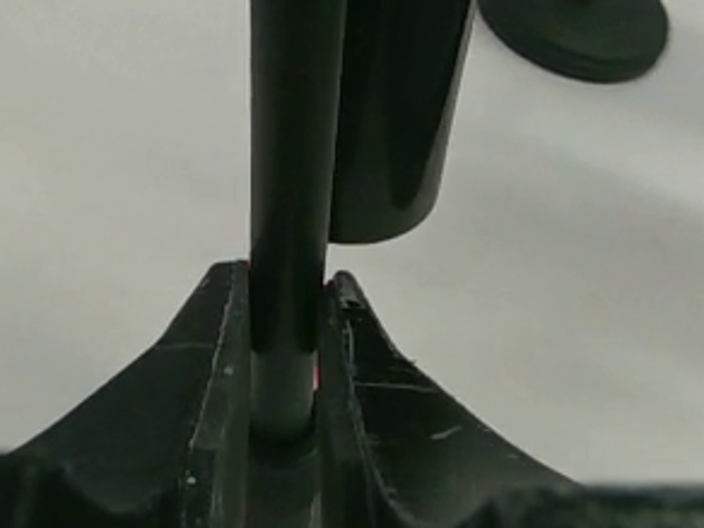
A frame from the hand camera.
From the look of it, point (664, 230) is forty-seven centimetres from the camera.
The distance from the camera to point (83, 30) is forty-five centimetres.
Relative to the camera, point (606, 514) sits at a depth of three centimetres.
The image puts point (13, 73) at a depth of forty-two centimetres.
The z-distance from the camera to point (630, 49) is fifty-three centimetres.
